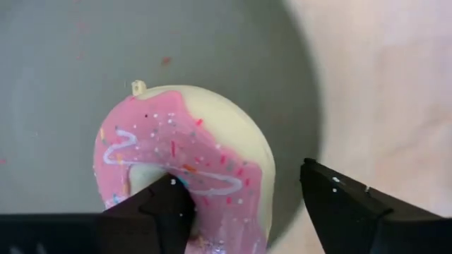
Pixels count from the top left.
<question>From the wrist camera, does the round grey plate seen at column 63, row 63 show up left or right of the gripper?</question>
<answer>Left.</answer>
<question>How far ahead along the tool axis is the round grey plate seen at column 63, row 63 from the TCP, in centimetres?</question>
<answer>~2 centimetres.</answer>
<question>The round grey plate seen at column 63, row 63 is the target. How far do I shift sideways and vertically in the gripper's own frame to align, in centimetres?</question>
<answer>Left 9 centimetres, then up 5 centimetres.</answer>
